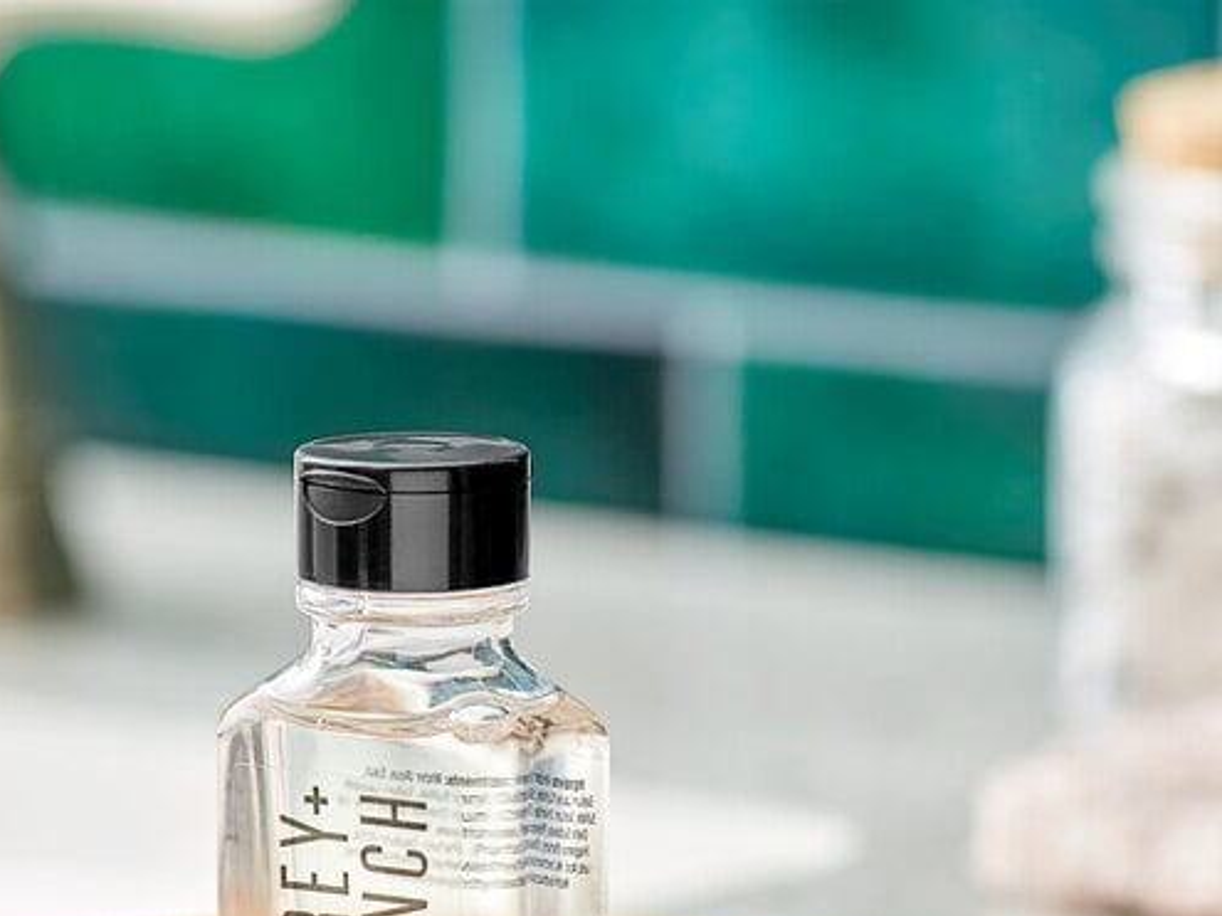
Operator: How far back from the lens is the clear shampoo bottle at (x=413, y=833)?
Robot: ~0.518 meters.
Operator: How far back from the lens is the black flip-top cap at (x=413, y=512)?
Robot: ~0.504 meters.
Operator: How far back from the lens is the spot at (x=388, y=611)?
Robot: ~0.517 meters.
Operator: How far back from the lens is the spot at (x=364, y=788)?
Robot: ~0.521 meters.
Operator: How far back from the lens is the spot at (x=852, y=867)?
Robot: ~0.721 meters.
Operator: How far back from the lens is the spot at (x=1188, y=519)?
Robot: ~0.760 meters.
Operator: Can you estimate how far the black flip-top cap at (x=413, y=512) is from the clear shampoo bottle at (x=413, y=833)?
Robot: ~0.034 meters.
